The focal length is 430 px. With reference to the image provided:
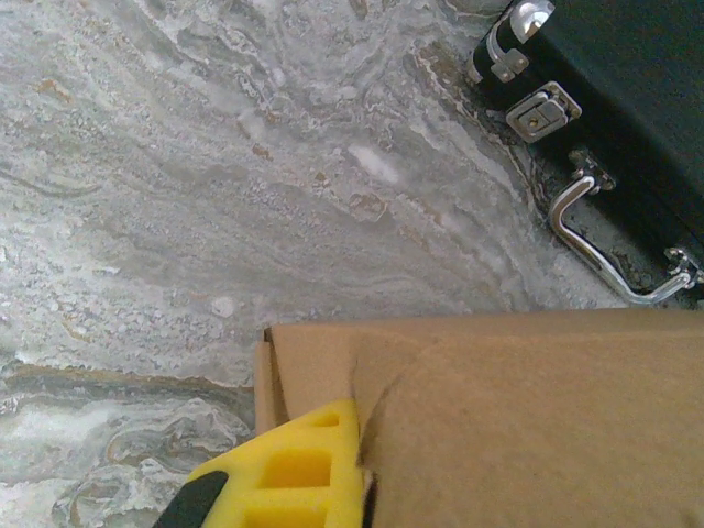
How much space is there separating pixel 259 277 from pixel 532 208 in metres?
0.181

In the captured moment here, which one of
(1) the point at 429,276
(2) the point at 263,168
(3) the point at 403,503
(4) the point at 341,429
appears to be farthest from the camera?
(1) the point at 429,276

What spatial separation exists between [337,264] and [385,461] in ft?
0.559

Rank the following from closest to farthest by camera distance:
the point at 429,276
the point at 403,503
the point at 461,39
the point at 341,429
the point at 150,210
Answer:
the point at 403,503, the point at 341,429, the point at 150,210, the point at 429,276, the point at 461,39

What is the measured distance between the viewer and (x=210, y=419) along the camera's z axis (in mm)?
202

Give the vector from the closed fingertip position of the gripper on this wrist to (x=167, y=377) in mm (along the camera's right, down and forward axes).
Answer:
(-89, 17, 105)

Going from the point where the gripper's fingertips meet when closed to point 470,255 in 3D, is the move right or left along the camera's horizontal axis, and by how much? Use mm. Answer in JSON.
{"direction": "right", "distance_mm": 67}

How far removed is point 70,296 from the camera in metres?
0.189

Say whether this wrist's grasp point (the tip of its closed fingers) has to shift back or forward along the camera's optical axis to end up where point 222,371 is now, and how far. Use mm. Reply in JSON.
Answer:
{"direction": "forward", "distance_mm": 113}

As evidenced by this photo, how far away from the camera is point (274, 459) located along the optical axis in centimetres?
7.0

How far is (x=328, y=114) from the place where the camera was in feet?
0.793

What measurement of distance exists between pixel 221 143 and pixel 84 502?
174 mm

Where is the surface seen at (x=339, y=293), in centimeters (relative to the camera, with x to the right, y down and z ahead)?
(-1.0, 1.5, 23.1)

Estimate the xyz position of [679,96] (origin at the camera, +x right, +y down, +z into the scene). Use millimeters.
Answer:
(184, -96, 244)

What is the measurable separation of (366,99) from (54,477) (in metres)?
0.239

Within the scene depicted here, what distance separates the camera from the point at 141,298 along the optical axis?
199 mm

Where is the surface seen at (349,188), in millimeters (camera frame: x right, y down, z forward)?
(-4, -42, 240)

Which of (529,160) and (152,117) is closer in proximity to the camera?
(152,117)

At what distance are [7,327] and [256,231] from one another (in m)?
0.113

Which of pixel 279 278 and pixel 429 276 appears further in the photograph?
pixel 429 276

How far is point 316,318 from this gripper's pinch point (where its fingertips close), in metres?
0.134

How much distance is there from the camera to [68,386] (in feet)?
0.606

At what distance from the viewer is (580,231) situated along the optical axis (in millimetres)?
292

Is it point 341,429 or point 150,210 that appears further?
point 150,210

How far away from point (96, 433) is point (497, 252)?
0.231 metres

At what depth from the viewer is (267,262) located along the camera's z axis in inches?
8.66

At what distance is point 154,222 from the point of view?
0.672ft
